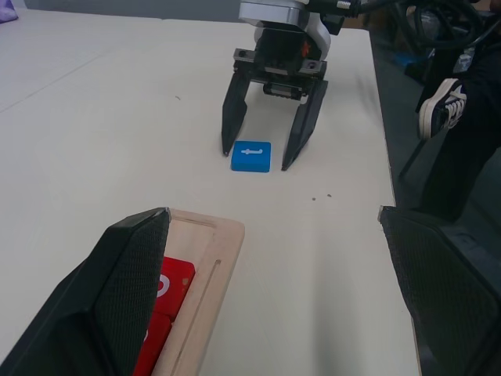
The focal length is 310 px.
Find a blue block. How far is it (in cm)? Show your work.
Location: (251, 157)
Opposite edges: (233, 155), (270, 157)
Apparent size = √((270 - 233)² + (157 - 155)²) = 37 px
Physical size ≈ 3.0 cm
Depth = focal length × physical size / apparent size = 310 × 3.0 / 37 = 25.1 cm
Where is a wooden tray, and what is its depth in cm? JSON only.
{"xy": [204, 240], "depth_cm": 18.9}
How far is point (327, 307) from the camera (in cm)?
16.1
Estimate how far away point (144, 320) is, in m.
0.079
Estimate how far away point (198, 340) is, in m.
0.144
